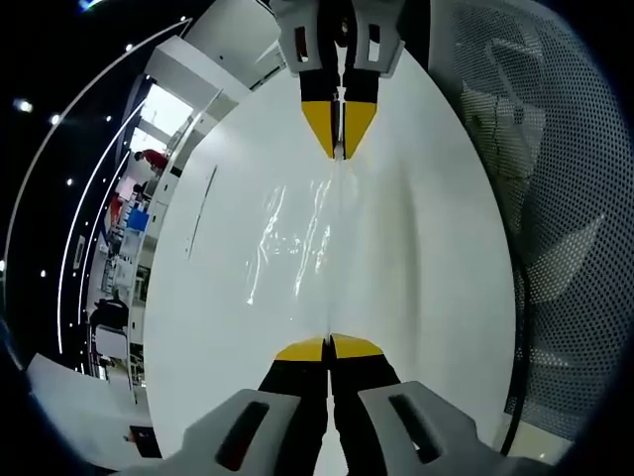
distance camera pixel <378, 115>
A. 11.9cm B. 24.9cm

B. 24.9cm

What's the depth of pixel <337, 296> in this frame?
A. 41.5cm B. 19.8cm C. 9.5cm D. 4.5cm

B. 19.8cm

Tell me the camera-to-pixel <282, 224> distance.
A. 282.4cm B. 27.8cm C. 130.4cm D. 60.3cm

B. 27.8cm

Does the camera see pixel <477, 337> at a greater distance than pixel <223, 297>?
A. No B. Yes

A. No

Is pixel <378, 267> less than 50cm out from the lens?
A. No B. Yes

B. Yes

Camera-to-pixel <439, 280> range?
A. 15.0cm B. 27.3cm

A. 15.0cm

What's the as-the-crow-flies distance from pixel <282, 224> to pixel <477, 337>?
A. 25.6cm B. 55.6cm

A. 25.6cm

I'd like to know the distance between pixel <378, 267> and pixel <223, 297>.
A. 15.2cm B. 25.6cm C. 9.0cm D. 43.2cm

B. 25.6cm

